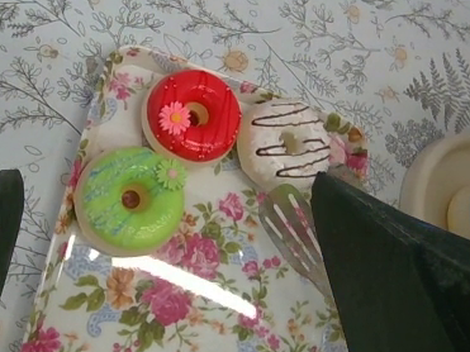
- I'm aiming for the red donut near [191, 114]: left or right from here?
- Right
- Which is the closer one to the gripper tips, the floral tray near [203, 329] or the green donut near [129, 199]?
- The green donut
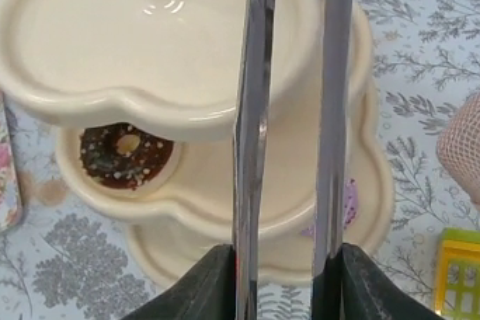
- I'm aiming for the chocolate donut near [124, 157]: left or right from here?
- Left
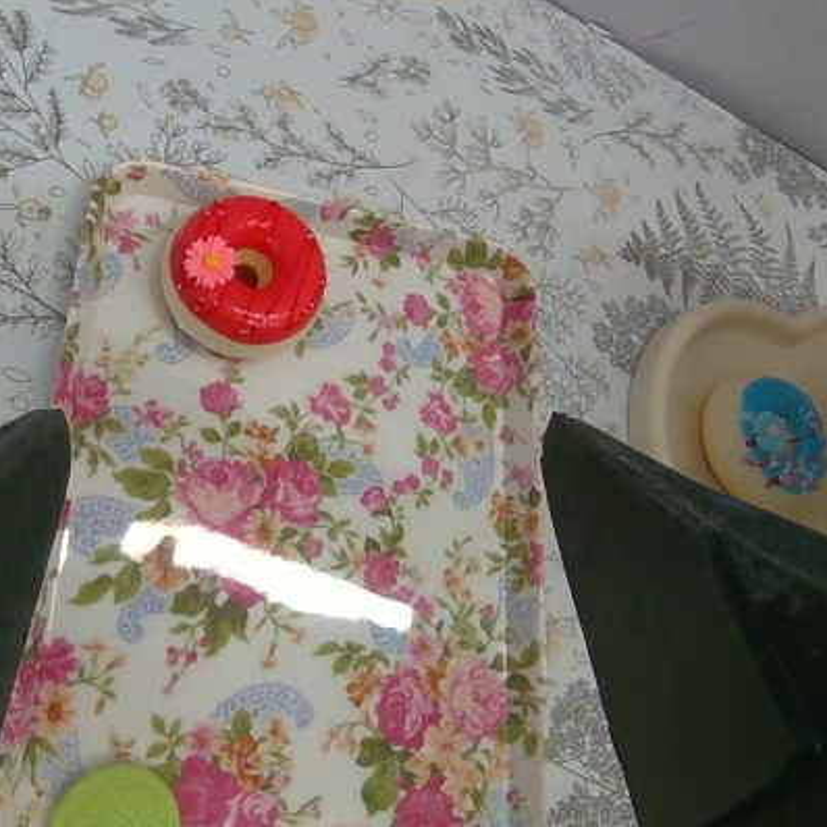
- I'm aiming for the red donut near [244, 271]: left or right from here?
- Left
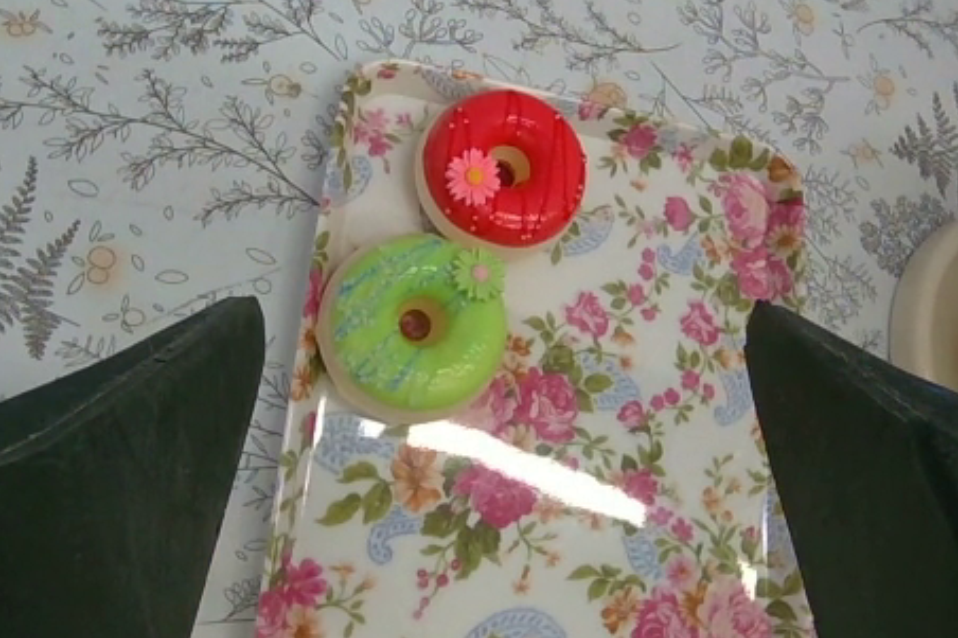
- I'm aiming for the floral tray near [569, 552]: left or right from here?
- Right
